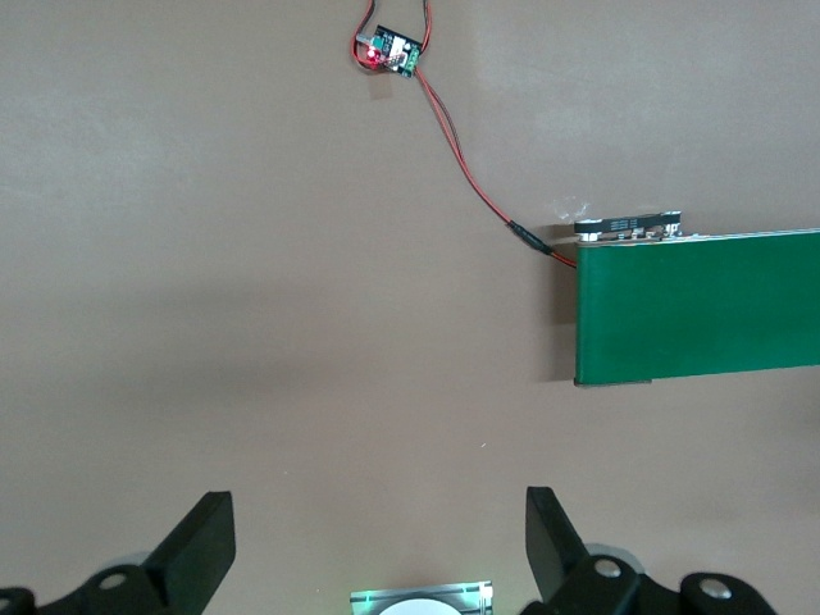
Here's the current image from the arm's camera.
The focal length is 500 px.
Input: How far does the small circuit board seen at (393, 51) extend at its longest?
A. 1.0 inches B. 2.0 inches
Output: B
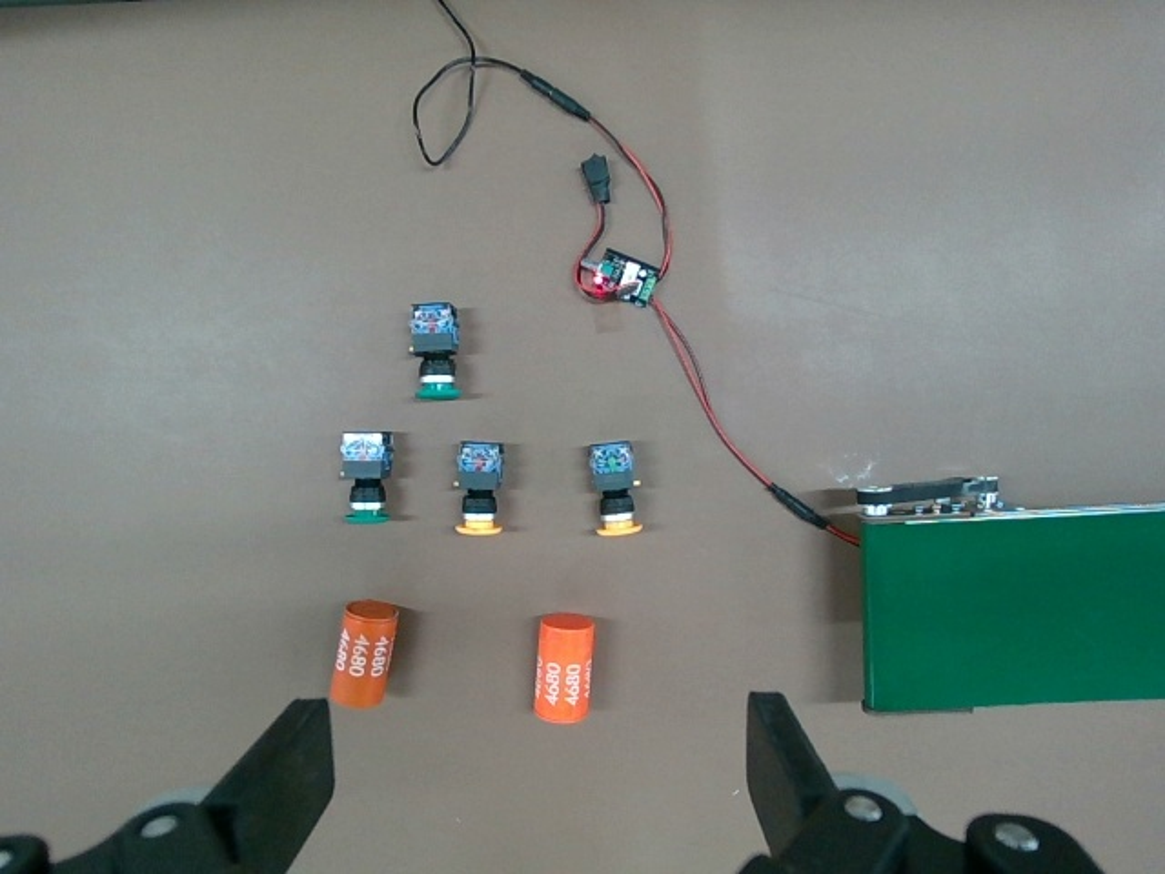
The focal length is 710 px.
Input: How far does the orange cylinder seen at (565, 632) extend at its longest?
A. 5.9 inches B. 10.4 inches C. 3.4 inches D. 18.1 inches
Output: C
